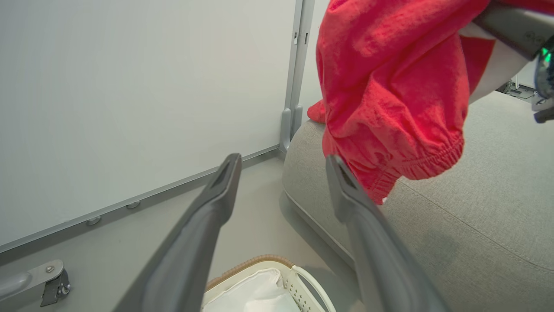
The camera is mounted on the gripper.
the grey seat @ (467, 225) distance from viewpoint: 12 inches
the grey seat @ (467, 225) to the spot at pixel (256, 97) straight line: 24 inches
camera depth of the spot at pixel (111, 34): 15 inches
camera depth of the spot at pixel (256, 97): 28 inches
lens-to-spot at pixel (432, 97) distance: 5 inches
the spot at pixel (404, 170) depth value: 6 inches
